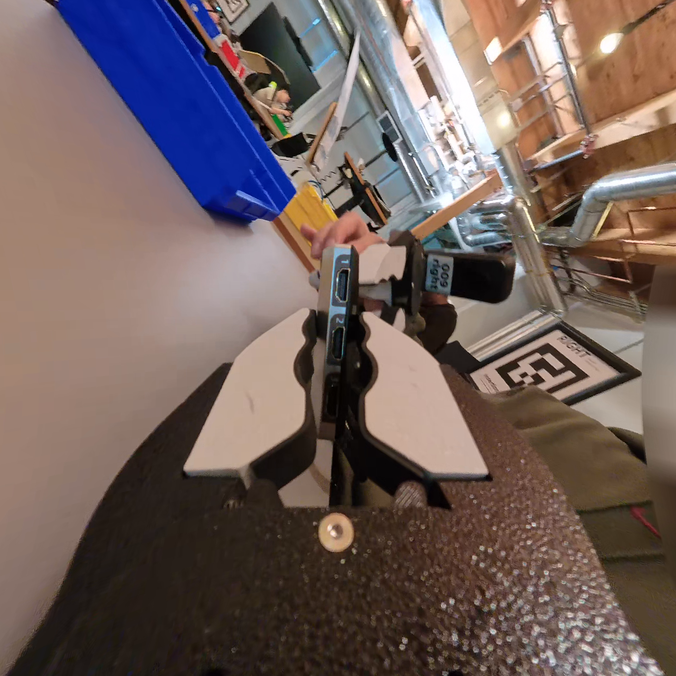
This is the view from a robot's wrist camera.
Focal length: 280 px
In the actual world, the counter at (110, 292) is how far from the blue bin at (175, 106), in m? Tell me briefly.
Around 0.30m.

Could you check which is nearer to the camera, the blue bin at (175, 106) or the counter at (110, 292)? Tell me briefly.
The counter is closer to the camera.

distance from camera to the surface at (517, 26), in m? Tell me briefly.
That's 2.67m.

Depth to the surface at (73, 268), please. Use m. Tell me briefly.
Depth: 0.17m.

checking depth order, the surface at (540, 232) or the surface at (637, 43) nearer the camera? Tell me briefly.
Pretty sure it's the surface at (637, 43).

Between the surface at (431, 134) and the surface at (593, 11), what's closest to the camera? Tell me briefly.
Pretty sure it's the surface at (593, 11).

